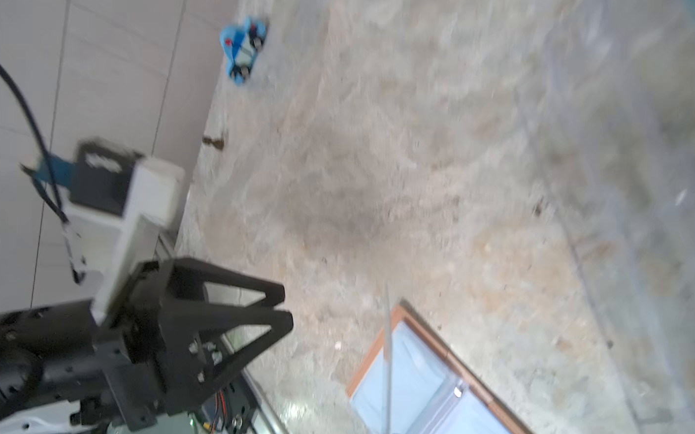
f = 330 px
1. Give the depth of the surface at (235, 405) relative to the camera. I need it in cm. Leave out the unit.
42.2
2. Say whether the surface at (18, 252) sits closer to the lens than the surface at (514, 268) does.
nope
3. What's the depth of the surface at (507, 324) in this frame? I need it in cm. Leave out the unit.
21.6
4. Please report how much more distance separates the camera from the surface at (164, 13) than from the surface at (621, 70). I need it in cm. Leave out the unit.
38.1
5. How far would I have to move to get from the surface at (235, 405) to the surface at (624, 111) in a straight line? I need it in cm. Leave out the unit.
48.4
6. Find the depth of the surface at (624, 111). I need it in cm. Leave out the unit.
19.1
